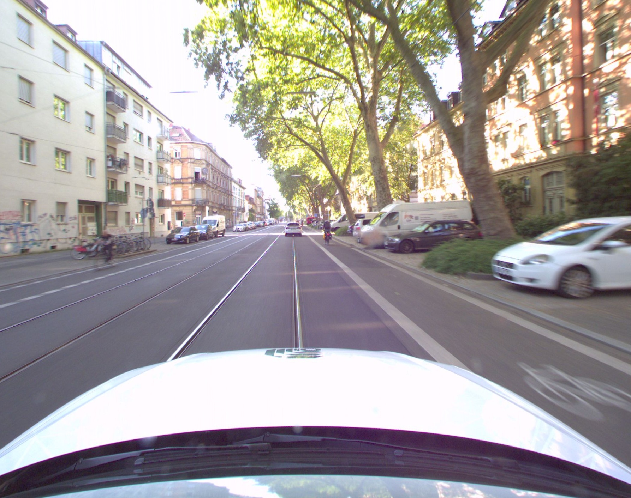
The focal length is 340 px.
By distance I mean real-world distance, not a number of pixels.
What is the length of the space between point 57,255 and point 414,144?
52995mm

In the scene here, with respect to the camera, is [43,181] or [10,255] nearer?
[10,255]

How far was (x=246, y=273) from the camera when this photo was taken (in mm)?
10125

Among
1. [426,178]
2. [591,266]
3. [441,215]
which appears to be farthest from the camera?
[426,178]

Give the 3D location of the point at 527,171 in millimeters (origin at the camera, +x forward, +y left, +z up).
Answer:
(24464, -14446, 5371)

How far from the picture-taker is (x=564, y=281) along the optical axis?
682cm

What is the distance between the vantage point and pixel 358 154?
45832 millimetres

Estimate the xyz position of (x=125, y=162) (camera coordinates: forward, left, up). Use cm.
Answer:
(2976, 1766, 785)

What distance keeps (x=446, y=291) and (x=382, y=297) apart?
163 cm

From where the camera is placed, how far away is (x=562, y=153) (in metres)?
21.3

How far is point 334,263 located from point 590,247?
7.12 meters

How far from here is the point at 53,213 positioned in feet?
65.9

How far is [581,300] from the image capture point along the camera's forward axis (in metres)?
6.72

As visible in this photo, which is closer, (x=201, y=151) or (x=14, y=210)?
(x=14, y=210)

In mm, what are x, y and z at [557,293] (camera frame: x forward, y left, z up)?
(7226, -4696, -836)

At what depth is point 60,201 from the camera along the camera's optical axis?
20654mm

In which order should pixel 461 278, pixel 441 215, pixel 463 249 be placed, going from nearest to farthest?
pixel 461 278 < pixel 463 249 < pixel 441 215

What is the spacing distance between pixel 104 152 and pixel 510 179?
31.7m

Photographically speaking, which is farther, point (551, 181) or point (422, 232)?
point (551, 181)

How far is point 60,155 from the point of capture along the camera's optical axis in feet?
67.9

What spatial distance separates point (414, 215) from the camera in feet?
61.3

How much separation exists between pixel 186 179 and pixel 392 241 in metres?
47.6

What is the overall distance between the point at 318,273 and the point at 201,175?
52.1m
